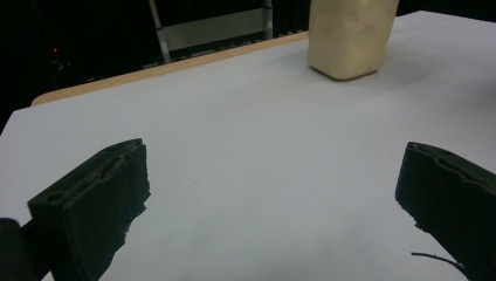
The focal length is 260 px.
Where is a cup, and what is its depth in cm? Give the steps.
Pixel: (350, 35)
Endpoints: (309, 40), (387, 40)
Span in pixels = 387 - 309 = 78 px
True span ≈ 9.7 cm
Depth = focal length * true span / span in pixels = 260 * 9.7 / 78 = 32.3 cm
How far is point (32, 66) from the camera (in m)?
1.082
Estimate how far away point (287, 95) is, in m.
0.319
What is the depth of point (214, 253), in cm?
16.5
